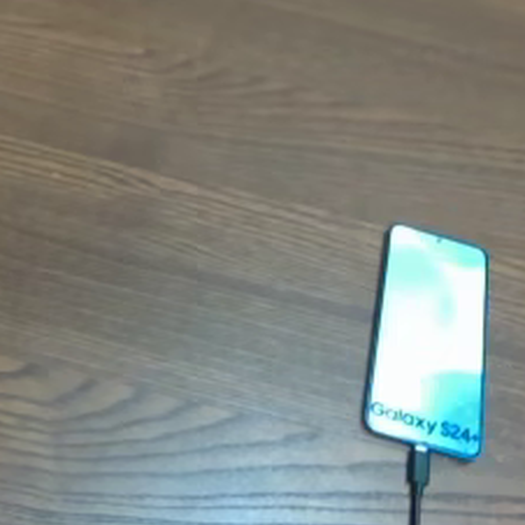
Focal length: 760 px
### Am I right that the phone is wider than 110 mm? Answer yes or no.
No

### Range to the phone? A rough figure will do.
About 496 mm

